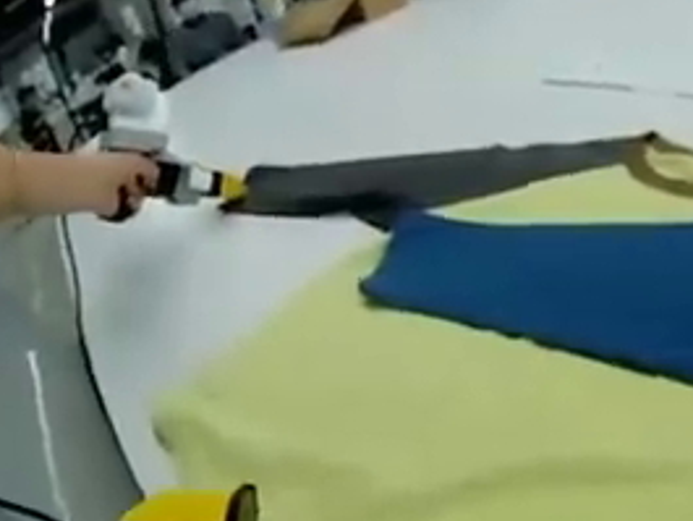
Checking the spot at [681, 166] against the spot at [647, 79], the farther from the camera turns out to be the spot at [647, 79].
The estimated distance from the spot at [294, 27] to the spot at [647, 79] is one thousand one hundred twenty-three millimetres.
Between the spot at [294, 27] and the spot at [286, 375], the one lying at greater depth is the spot at [294, 27].
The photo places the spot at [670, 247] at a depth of two hundred ninety-eight millimetres.
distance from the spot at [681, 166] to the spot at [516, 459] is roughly two hundred sixty-eight millimetres
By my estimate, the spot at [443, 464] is two hundred fifty-seven millimetres from the camera.
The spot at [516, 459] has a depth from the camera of two hundred forty-one millimetres.
